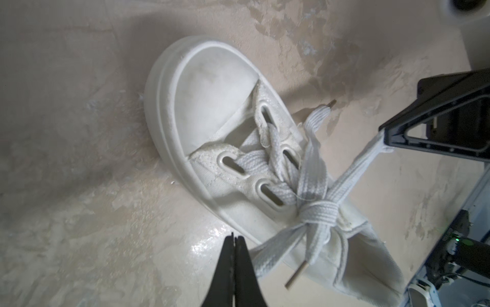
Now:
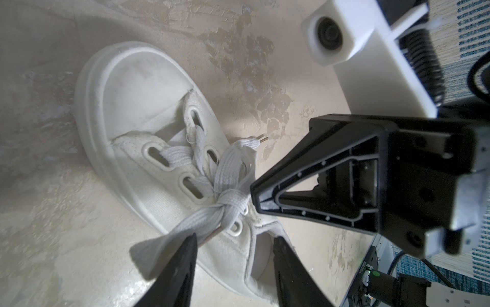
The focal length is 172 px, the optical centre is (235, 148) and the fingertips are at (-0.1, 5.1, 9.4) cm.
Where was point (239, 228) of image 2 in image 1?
[327, 236]
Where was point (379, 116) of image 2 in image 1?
out of view
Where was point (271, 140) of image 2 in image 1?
[335, 111]
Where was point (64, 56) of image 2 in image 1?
[117, 73]
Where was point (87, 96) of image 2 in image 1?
[159, 115]
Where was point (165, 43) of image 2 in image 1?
[204, 23]
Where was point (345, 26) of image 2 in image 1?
out of view
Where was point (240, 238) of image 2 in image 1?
[329, 247]
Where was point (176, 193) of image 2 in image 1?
[255, 200]
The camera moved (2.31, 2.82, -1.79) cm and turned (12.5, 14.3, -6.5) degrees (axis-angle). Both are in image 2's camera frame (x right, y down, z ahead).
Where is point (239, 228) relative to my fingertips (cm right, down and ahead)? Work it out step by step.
In image 1: (327, 236)
Lens distortion: small
Corrected for the turn = (327, 236) rotated by (-12.5, -14.3, 6.5) degrees = (274, 287)
Disparity in y = 287 - 228 = 59 px
Pixels from centre = 287 - 148 = 139 px
Depth = (focal length * move down - pixels from centre * move ahead) / disparity = (172 * 2.82 - 139 * (-1.79)) / 59 = (485.04 - (-248.81)) / 59 = 733.85 / 59 = 12.4 cm
Right of the camera ~ 0.3 cm
Down from the camera ~ 5.4 cm
From the fingertips = (right, down, depth) - fingertips = (0.3, 5.4, 12.4) - (-0.1, 5.1, 9.4) = (0.4, 0.3, 3.0) cm
Between the fingers? no
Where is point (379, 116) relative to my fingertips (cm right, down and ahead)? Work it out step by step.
In image 1: out of view, so can't triangulate
Estimated depth ~ 11.7 cm
Right of the camera ~ 9.9 cm
Down from the camera ~ -2.0 cm
From the fingertips = (right, down, depth) - fingertips = (9.9, -2.0, 11.7) - (-0.1, 5.1, 9.4) = (10.0, -7.1, 2.3) cm
Between the fingers? no
